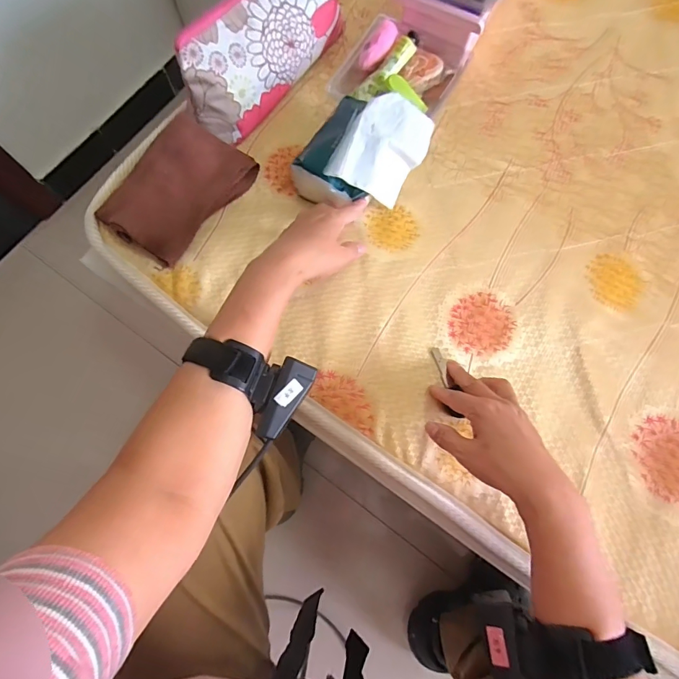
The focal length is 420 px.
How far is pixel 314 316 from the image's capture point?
45.1 cm

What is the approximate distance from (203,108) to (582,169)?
450 mm

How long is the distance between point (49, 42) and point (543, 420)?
1070mm

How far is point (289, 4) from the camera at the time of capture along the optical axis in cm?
46.9

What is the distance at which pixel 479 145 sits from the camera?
51.6 centimetres

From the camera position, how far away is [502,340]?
453mm

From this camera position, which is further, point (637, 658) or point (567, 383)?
point (567, 383)

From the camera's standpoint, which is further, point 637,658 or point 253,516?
point 253,516

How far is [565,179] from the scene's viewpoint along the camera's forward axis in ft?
1.654

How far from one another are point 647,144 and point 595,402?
337mm

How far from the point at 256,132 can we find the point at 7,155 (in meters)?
0.649

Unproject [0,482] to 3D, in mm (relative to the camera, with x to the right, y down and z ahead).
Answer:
(-896, 379, 1111)

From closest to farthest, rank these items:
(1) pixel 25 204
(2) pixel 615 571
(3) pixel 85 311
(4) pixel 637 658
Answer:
1. (4) pixel 637 658
2. (2) pixel 615 571
3. (1) pixel 25 204
4. (3) pixel 85 311

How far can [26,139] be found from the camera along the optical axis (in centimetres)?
84.1

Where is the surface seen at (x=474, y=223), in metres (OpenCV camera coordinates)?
(0.156, -0.134, 0.486)

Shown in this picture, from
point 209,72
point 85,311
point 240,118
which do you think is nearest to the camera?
point 209,72

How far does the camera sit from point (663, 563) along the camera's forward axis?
0.385 meters

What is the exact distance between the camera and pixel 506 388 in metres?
0.394

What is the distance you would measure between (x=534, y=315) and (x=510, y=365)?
2.50 inches

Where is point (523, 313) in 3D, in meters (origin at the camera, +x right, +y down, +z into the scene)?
(0.201, -0.029, 0.459)

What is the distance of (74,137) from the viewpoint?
91.3cm

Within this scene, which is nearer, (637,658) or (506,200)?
(637,658)

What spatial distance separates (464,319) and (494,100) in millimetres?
299
